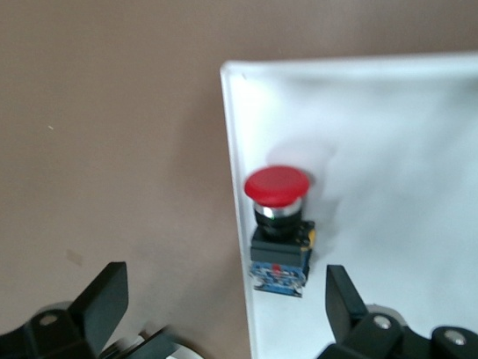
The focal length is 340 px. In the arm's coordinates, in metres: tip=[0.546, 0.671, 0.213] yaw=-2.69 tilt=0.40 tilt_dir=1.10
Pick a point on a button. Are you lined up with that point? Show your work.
Button: at (278, 228)
Going straight down, the gripper lands at: (258, 221)
Gap right in the picture ≈ 0.013 m
Gap up in the picture ≈ -0.004 m
Picture right, in the arm's axes = (cos(yaw), sin(yaw)) = (cos(-2.69), sin(-2.69)) = (-0.900, -0.436)
Picture up, in the arm's axes = (-sin(yaw), cos(yaw)) = (0.436, -0.900)
Move = gap right * picture right + gap up * picture up = 0.013 * (-0.900, -0.436) + (-0.004) * (0.436, -0.900) = (-0.013, -0.002) m
New position = tip + move = (0.546, 0.671) + (-0.013, -0.002) = (0.533, 0.669) m
Length of the move = sqrt((-0.013)^2 + (-0.002)^2) = 0.013 m
Lined up (within 0.02 m)? 0.013 < 0.02, so yes
